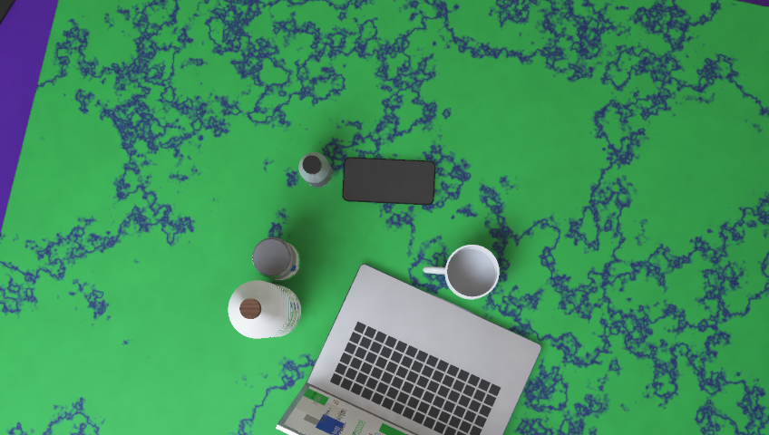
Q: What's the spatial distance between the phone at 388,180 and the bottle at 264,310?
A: That's roughly 0.39 metres.
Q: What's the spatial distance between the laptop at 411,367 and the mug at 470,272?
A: That's roughly 0.19 metres.
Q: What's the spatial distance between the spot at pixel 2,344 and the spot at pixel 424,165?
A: That's roughly 0.78 metres.
